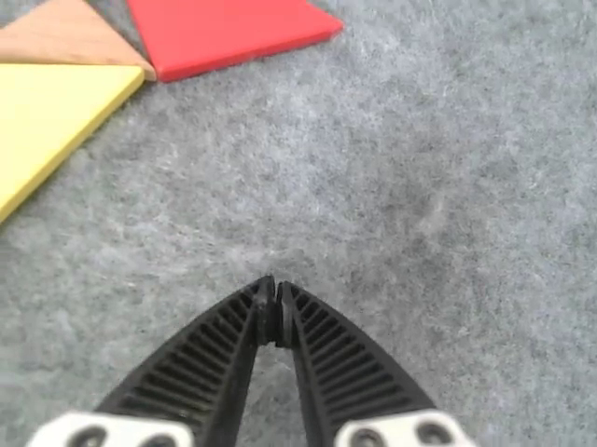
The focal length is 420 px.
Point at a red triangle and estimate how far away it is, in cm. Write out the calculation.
Location: (225, 32)
Edges: (143, 40), (323, 40)
Apparent size = 323 − 143 = 180 px
Physical size ≈ 6.2 cm
Depth = focal length × physical size / apparent size = 420 × 6.2 / 180 = 14.5 cm
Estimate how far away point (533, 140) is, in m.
0.181
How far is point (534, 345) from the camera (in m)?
0.171
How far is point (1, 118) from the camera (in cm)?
11.6
